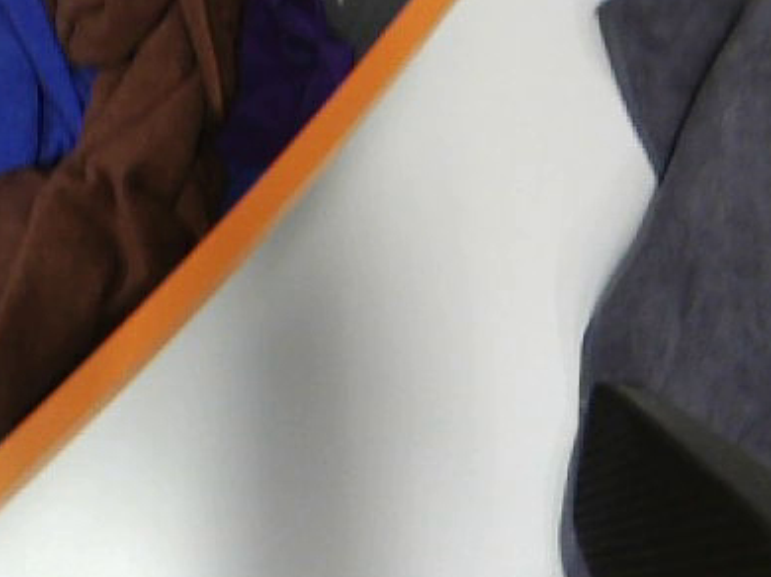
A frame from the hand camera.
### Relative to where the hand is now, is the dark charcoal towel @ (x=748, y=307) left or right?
Right.

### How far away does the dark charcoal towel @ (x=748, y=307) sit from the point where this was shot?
46.2 centimeters.

